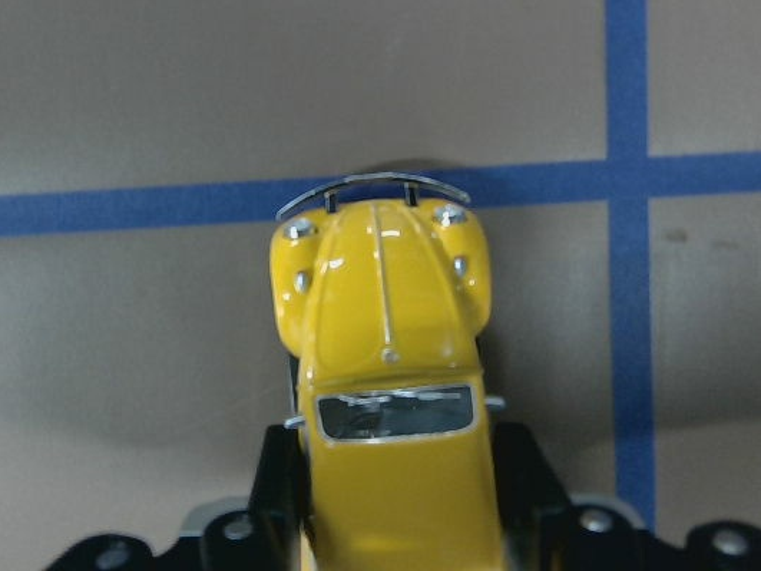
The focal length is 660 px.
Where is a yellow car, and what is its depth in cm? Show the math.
Position in the image: (383, 283)
Edges: (297, 377), (482, 369)
Apparent size = sqrt((482 - 297)^2 + (377 - 369)^2) = 185 px
True size: about 3.7 cm
Depth = focal length * true size / apparent size = 660 * 3.7 / 185 = 13.2 cm
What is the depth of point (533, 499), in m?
0.123
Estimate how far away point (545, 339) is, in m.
0.167
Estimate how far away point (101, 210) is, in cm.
16.2
